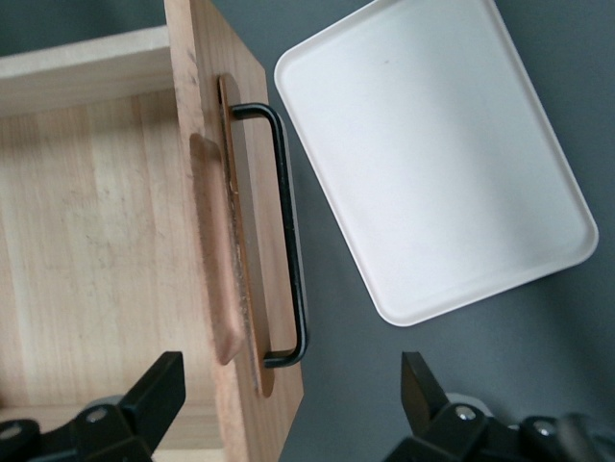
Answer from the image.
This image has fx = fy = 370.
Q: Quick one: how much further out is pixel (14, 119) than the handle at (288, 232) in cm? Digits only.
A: 10.5
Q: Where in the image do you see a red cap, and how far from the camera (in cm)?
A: red cap not visible
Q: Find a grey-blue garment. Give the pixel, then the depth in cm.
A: not in the image
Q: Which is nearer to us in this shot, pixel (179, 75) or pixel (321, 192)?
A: pixel (179, 75)
